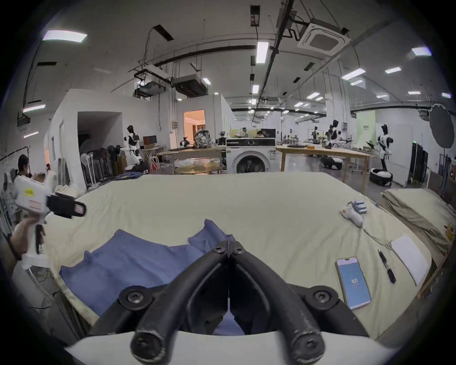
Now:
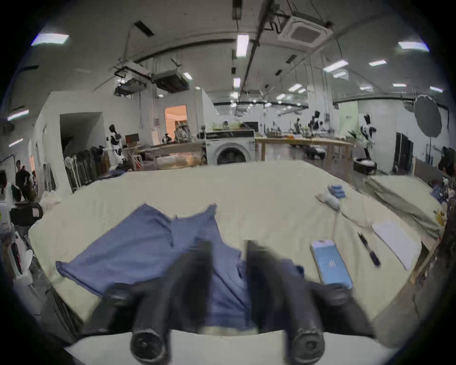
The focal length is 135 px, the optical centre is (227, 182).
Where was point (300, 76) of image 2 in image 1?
[318, 84]
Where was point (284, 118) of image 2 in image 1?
[302, 126]
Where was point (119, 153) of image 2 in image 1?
[136, 154]
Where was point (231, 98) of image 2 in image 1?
[249, 104]
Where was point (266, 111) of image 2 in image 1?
[283, 118]
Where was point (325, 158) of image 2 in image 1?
[342, 169]
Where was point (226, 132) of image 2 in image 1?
[247, 139]
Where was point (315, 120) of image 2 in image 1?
[334, 130]
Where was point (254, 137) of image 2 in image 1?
[275, 146]
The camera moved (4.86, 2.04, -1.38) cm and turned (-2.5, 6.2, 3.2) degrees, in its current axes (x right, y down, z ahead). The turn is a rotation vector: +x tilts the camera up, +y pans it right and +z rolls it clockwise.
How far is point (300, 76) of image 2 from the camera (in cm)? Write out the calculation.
In image 1: (318, 84)
Lens distortion: too large to triangulate
Estimated depth ≈ 511.2 cm
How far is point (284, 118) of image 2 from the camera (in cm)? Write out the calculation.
In image 1: (302, 126)
Lens distortion: too large to triangulate
Estimated depth ≈ 706.8 cm
